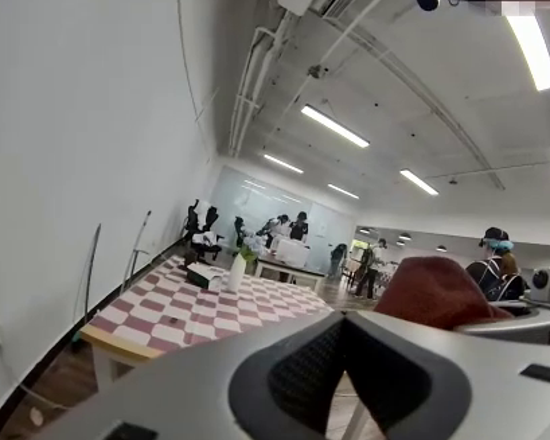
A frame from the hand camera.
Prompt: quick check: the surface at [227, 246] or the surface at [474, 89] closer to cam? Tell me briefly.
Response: It looks like the surface at [474, 89] is nearer.

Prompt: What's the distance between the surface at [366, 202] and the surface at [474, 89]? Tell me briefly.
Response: That's roughly 393 centimeters.

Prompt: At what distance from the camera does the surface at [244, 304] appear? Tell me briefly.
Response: 91 centimeters from the camera.

